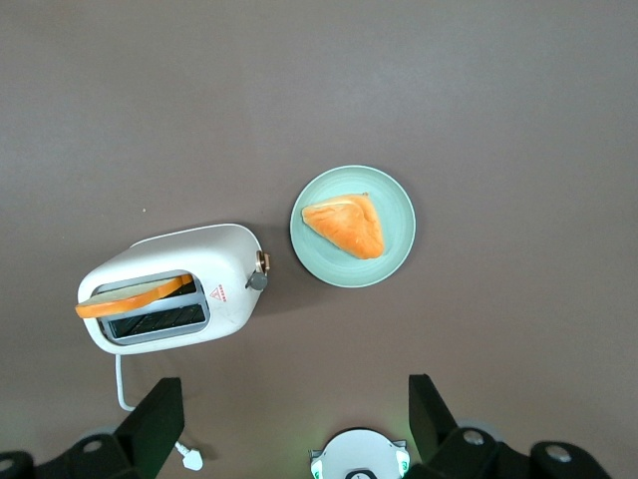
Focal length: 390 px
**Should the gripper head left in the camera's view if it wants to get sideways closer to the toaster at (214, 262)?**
yes

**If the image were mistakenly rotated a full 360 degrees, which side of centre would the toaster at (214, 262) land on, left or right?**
left

